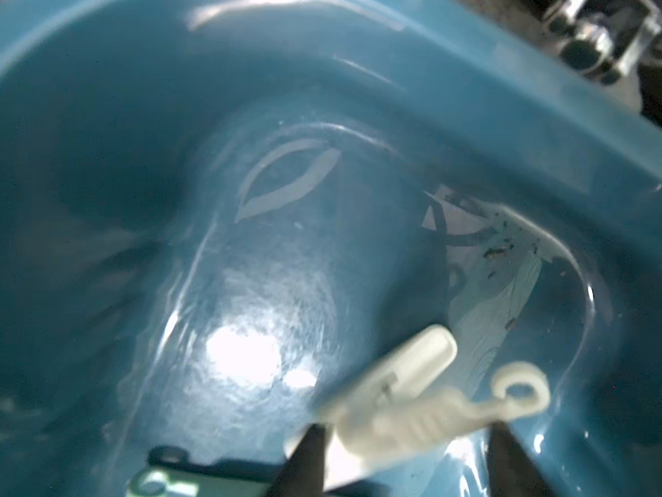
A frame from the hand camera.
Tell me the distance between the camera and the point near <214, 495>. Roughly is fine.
Roughly 135 mm.
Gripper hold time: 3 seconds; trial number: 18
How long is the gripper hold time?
The gripper hold time is 3 seconds.
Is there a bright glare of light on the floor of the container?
Yes, there is a bright glare on its floor.
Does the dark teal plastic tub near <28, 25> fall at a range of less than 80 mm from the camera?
yes
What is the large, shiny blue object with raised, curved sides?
It is a blue plastic tub.
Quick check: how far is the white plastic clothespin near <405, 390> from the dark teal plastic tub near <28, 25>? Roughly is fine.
Around 114 mm, point to point.
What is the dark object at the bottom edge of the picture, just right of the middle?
A gripper finger
